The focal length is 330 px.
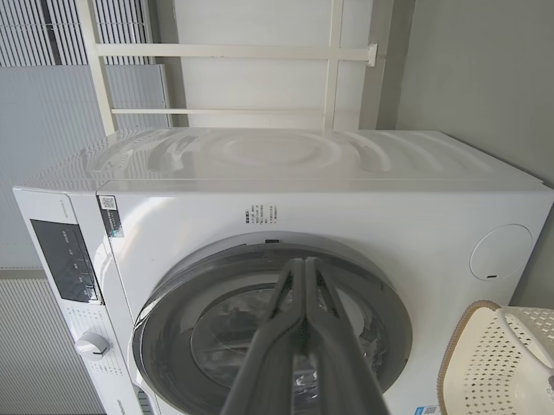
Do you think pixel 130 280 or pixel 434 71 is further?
pixel 434 71

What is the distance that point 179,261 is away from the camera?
449 mm

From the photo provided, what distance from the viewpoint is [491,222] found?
43.8 cm

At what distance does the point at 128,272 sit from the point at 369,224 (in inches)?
13.74

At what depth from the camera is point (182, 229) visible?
0.44 metres

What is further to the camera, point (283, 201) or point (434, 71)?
point (434, 71)

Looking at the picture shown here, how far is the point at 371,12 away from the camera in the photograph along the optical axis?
3.196 feet

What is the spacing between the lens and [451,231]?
445 mm

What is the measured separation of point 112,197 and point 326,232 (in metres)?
0.27

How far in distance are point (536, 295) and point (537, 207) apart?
14.4cm

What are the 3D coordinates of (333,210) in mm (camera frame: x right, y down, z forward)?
(74, 3, 427)

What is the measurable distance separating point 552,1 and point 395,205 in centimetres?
36.8

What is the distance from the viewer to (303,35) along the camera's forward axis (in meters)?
1.02

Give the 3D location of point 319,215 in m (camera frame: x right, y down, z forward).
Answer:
(0.055, 0.010, 0.429)

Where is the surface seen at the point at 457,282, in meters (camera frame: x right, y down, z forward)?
(0.275, 0.115, 0.484)

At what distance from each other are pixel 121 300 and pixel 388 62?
92.9 centimetres

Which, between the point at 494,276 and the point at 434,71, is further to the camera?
the point at 434,71

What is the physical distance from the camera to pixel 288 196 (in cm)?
42.3

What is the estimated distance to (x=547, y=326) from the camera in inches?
14.09

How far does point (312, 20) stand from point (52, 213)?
0.90 metres

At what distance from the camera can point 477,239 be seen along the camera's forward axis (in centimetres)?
45.1
